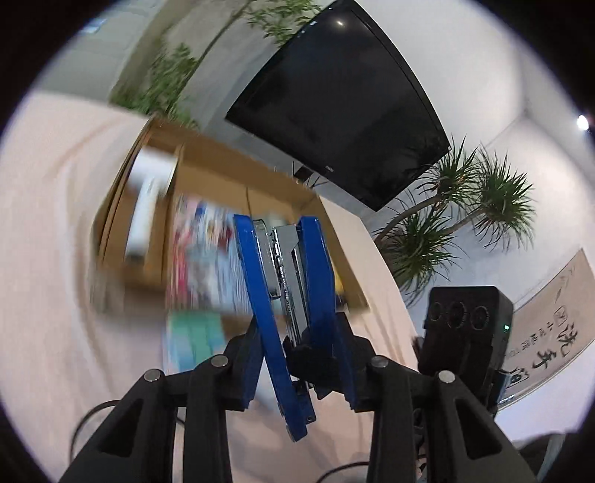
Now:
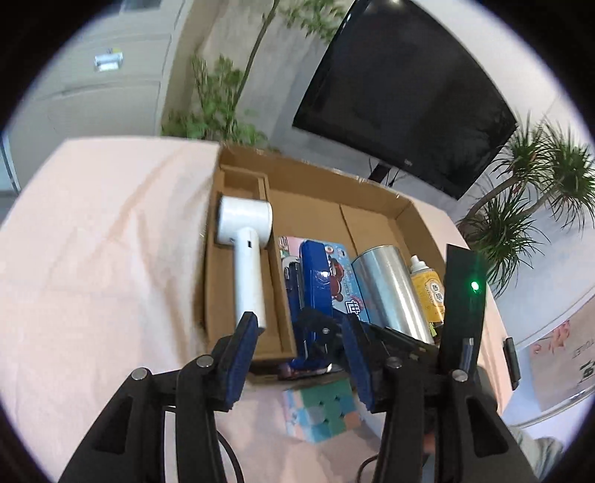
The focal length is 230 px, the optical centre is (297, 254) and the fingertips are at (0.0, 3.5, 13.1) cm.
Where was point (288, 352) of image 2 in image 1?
[165, 280]
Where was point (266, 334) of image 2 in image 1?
[150, 267]
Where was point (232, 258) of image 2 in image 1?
[135, 203]
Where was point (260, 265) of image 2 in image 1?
[154, 208]
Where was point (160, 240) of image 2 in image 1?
[83, 188]
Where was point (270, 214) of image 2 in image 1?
[173, 170]
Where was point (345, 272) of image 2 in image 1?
[234, 235]
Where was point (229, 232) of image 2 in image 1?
[137, 180]
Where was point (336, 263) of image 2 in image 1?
[227, 226]
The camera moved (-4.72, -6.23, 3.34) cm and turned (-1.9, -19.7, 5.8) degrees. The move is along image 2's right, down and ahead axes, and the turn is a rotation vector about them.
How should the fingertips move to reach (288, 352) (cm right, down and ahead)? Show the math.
Match in image 1: (165, 280)
Lens distortion: significant, but it mostly cancels in the depth
Corrected for the turn = (165, 280) rotated by (1.9, 19.7, -5.8) degrees = (258, 278)
Disparity in y = 278 - 352 = -74 px
Pixels from centre = 278 - 254 = 24 px
Depth = (focal length * move down - pixels from centre * move ahead) / disparity = (230 * (-6.23) - 24 * 3.34) / (-74) = (-1432.9 - 80.16) / (-74) = -1513.06 / (-74) = 20.4 cm
Right of the camera ~ -0.8 cm
Down from the camera ~ 9.3 cm
From the fingertips = (right, down, depth) - fingertips = (-0.8, 9.3, 20.4) - (0.0, 3.5, 13.1) = (-0.8, 5.8, 7.3) cm
Would the fingertips close on that exact spot? no
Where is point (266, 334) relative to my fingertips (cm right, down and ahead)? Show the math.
Match in image 1: (150, 267)
Lens distortion: significant, but it mostly cancels in the depth
Corrected for the turn = (150, 267) rotated by (1.9, 19.7, -5.8) degrees = (246, 267)
Disparity in y = 267 - 334 = -67 px
Pixels from centre = 267 - 254 = 13 px
Depth = (focal length * move down - pixels from centre * move ahead) / disparity = (230 * (-6.23) - 13 * 3.34) / (-67) = (-1432.9 - 43.42) / (-67) = -1476.32 / (-67) = 22.0 cm
Right of the camera ~ -3.1 cm
Down from the camera ~ 8.1 cm
From the fingertips = (right, down, depth) - fingertips = (-3.1, 8.1, 22.0) - (0.0, 3.5, 13.1) = (-3.1, 4.6, 8.9) cm
Would the fingertips close on that exact spot? no
